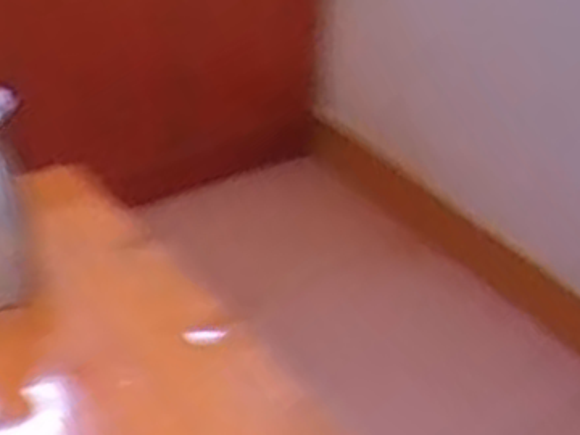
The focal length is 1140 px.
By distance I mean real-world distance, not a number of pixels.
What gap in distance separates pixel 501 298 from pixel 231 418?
1.282 meters

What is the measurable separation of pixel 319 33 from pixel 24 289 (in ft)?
4.610

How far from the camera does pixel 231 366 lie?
60.99 inches

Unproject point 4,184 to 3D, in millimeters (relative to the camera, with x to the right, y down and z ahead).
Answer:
(-393, -43, 1604)

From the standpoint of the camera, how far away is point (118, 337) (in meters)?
1.652

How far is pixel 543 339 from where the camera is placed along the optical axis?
2.554 m

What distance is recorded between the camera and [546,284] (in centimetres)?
245.1

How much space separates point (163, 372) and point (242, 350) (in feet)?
0.458

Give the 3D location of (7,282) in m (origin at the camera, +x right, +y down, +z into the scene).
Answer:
(-0.402, 0.094, 1.644)

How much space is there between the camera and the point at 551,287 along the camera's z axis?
242.4 cm

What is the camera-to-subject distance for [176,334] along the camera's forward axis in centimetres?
162.2

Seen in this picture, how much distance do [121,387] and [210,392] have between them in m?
0.166

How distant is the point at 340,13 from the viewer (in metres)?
2.823

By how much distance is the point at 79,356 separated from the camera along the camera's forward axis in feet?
5.450

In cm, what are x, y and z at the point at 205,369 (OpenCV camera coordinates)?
(-11.7, 21.1, 157.2)

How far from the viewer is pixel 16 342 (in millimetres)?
1659
